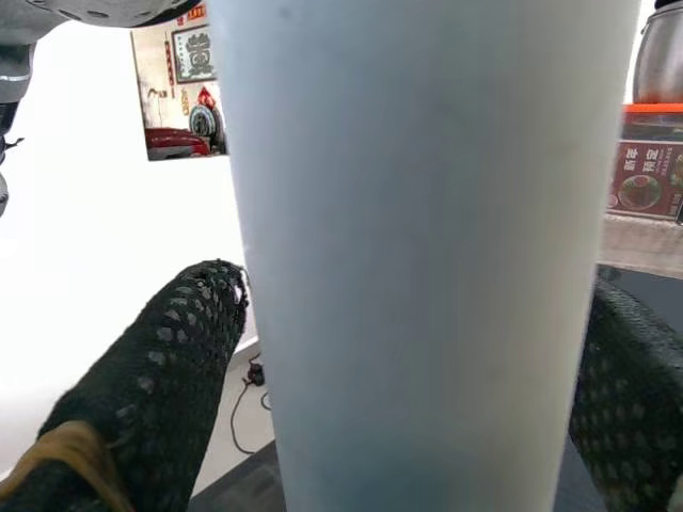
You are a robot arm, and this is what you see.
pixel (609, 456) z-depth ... 7cm
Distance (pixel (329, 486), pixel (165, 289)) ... 4cm
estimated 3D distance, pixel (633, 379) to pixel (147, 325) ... 7cm
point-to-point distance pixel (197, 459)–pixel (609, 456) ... 6cm
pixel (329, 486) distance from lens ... 6cm
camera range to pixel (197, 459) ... 7cm
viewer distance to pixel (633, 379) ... 6cm
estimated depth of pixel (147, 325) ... 7cm
